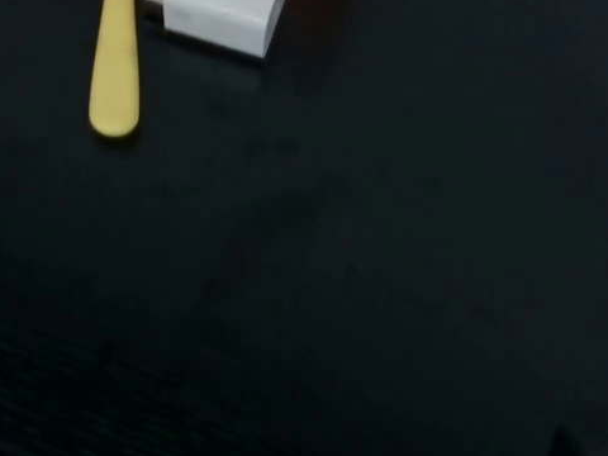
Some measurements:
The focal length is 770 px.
Which is closer: the surface at 224,317, the surface at 336,74?
[A] the surface at 224,317 [B] the surface at 336,74
Answer: A
What's the as-the-crow-flies distance from the surface at 336,74 to the surface at 494,151?
[A] 15.8 centimetres [B] 9.2 centimetres [C] 27.2 centimetres [D] 46.9 centimetres
Answer: B
Based on this photo, what's the distance between the surface at 290,304 and the surface at 342,246?
[A] 7.0 centimetres [B] 4.0 centimetres
Answer: B
From where the camera stands, is the surface at 342,246 or the surface at 495,88 closer?
[A] the surface at 495,88 [B] the surface at 342,246
Answer: B
Which is closer to where the photo was taken from, the surface at 494,151 or the surface at 290,304?
[A] the surface at 494,151 [B] the surface at 290,304
Answer: B
Estimate how far from the lens the surface at 62,195 is.
[A] 64.8 centimetres [B] 35.4 centimetres
Answer: B
